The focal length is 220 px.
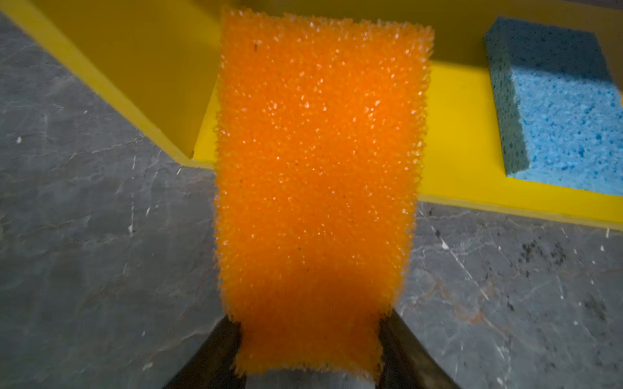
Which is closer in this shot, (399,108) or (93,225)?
(399,108)

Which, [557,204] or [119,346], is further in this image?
[557,204]

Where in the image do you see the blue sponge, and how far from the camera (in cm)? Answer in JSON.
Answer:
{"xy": [560, 111], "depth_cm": 14.2}

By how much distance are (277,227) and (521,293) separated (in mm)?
158

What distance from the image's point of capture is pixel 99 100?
0.156 m

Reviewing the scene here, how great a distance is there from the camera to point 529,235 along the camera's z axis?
0.144 m

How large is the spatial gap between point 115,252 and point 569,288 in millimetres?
273

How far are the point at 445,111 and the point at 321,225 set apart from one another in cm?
13.8

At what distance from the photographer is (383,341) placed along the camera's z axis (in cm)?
7.4

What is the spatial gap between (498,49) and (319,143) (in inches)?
7.35

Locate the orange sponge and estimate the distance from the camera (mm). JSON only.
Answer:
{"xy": [316, 169], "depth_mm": 72}

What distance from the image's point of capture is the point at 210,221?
13.4 centimetres

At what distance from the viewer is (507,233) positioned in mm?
143

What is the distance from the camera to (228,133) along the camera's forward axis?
7.2cm

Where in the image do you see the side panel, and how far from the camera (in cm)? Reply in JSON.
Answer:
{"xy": [135, 67], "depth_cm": 8.6}

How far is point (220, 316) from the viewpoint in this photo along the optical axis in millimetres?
119

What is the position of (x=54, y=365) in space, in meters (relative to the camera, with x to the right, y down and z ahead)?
(-0.127, 0.084, 0.108)

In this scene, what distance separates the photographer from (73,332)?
0.370 feet

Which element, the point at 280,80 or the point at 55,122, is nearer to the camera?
the point at 280,80

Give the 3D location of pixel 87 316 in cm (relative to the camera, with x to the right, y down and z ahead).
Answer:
(-11.8, 6.5, 11.5)
